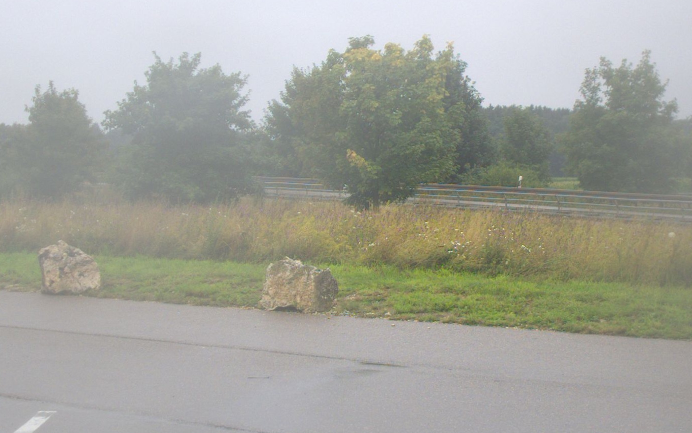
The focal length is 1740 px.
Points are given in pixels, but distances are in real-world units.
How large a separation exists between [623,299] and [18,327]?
6637mm

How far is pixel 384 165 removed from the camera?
55328 millimetres

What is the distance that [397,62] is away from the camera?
55.9 metres

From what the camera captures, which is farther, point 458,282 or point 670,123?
point 670,123

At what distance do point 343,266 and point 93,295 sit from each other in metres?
3.38

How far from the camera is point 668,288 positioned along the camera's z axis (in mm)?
20007

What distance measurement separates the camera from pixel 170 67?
256 ft

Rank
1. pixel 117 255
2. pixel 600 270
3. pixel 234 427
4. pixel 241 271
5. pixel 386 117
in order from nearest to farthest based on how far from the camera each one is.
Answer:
1. pixel 234 427
2. pixel 600 270
3. pixel 241 271
4. pixel 117 255
5. pixel 386 117

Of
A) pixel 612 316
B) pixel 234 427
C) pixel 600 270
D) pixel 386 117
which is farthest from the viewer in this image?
pixel 386 117

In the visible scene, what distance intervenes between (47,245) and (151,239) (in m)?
2.76

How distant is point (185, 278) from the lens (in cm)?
2384

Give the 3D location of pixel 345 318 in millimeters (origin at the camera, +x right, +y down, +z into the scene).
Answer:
(-9, 1142, 19677)

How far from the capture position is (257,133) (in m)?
78.5

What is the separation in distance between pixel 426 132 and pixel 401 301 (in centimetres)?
3483

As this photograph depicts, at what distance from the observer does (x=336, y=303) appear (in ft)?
65.4

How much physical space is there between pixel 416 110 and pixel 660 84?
1072 inches

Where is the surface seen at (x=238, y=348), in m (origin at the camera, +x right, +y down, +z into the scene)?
(-1.03, 1.25, 16.64)

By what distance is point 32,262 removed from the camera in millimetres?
27120

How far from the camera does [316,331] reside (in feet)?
59.2

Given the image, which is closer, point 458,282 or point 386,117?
point 458,282

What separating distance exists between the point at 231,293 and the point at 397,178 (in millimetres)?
34286

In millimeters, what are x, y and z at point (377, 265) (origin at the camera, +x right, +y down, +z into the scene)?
(423, 651, 23186)

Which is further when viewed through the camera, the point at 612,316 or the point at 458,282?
the point at 458,282
